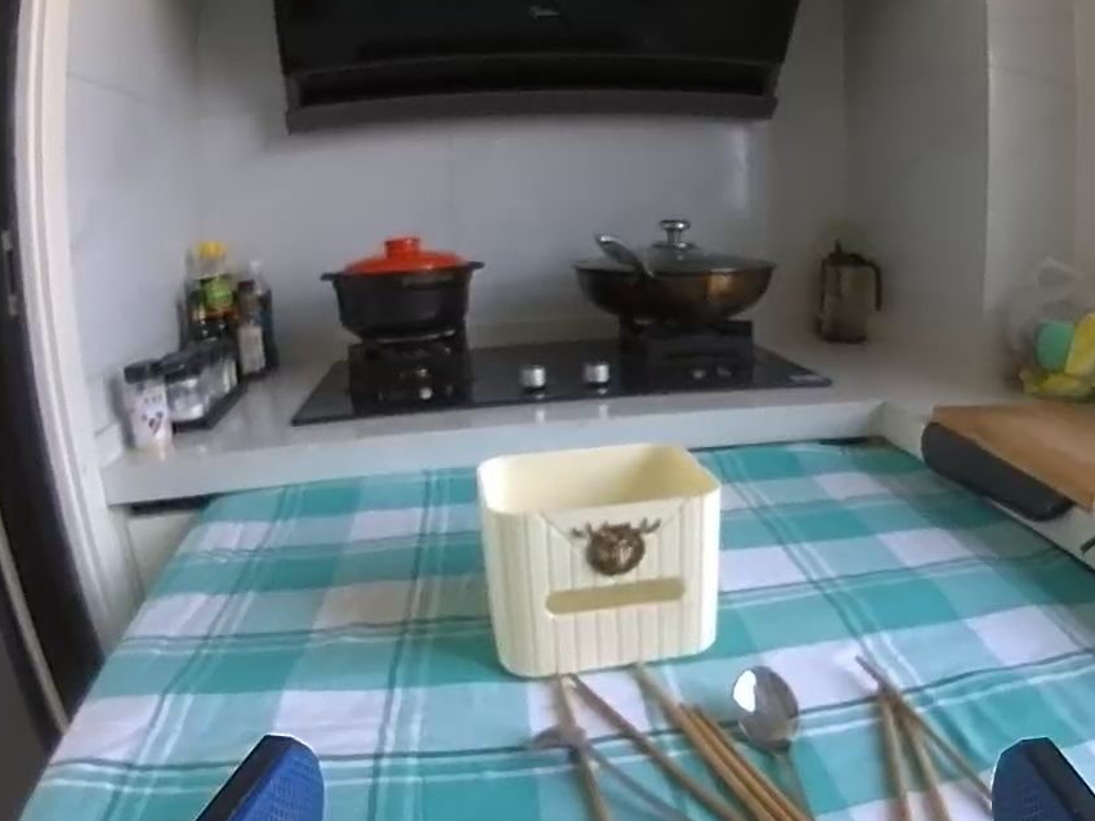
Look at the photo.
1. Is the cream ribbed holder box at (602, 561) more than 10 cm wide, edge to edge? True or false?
True.
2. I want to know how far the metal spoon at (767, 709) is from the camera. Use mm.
The distance between the lens and the metal spoon at (767, 709) is 488 mm.
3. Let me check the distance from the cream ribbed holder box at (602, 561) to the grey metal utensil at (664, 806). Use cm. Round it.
Going straight from the cream ribbed holder box at (602, 561) to the grey metal utensil at (664, 806) covers 17 cm.
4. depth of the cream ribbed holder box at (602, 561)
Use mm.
Looking through the camera, the cream ribbed holder box at (602, 561) is about 526 mm away.
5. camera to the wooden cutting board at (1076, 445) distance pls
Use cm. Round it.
Relative to the camera, the wooden cutting board at (1076, 445) sits at a depth of 80 cm.
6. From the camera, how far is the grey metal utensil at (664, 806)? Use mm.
Along the camera's viewing axis, the grey metal utensil at (664, 806) is 419 mm out.
